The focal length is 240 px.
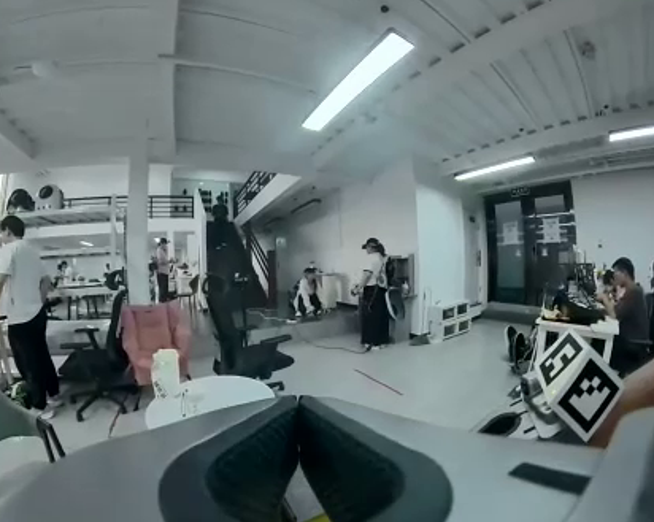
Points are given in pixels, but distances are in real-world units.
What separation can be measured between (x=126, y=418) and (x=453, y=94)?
4.20 m

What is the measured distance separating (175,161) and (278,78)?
1702 mm

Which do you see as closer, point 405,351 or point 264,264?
point 405,351

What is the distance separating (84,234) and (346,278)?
7422 millimetres

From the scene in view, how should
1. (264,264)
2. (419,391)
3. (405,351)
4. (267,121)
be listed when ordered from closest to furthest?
(419,391), (267,121), (405,351), (264,264)

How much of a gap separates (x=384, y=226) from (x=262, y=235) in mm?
2767

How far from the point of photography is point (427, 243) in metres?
3.61

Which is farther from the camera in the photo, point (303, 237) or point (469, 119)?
point (303, 237)

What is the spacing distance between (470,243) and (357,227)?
231.3cm

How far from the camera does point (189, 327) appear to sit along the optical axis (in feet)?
6.75

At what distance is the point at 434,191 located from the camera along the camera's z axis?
3.77 m

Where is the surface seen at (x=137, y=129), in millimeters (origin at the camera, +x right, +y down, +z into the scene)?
(-2154, -1604, 2118)

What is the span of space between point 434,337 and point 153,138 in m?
4.79

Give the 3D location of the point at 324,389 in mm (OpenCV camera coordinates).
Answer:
(-1, 1279, 2202)

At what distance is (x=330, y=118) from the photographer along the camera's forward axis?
196.5cm

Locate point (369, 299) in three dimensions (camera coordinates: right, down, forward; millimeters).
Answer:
(614, 547, 3446)

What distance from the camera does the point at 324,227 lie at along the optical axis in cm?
512.7

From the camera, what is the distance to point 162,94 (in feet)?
5.06

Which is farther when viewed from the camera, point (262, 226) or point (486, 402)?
point (262, 226)

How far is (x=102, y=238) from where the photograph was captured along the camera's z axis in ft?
17.07

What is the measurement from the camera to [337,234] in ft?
15.86

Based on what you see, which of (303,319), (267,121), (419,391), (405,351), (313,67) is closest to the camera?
(313,67)

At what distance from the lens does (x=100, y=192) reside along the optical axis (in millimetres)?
4939
